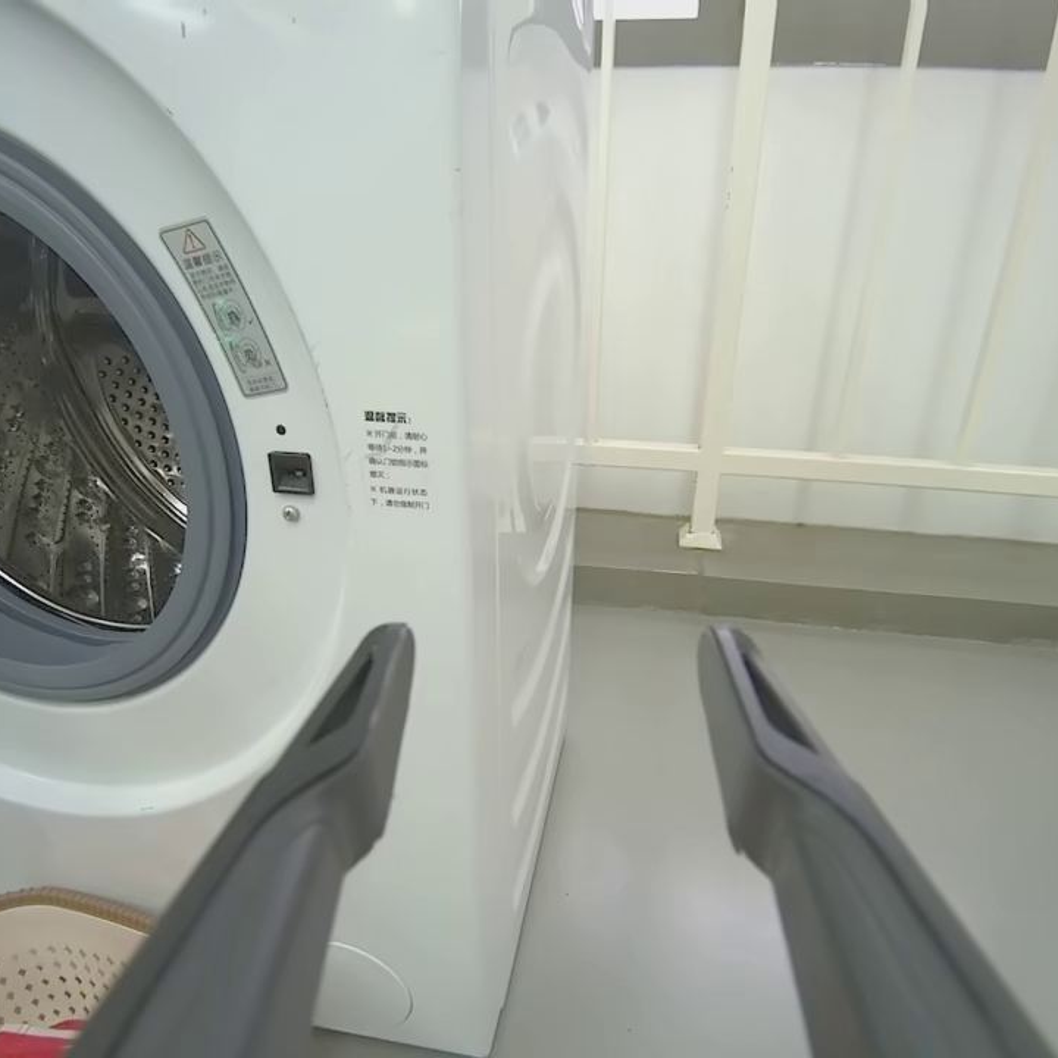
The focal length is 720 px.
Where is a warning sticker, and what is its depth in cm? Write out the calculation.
Pixel: (190, 240)
Endpoints: (182, 223), (271, 392)
Size in the image = sqrt((271 - 182)^2 + (392 - 223)^2) = 191 px
Real size ≈ 8.3 cm
Depth = focal length * real size / size in the image = 720 * 8.3 / 191 = 31.3 cm
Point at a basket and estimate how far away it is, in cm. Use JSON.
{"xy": [27, 957], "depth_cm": 49.9}
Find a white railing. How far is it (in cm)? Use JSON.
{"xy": [713, 457], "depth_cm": 113.3}
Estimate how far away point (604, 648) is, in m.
1.034
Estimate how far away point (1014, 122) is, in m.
0.966
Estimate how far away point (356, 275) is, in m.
0.298
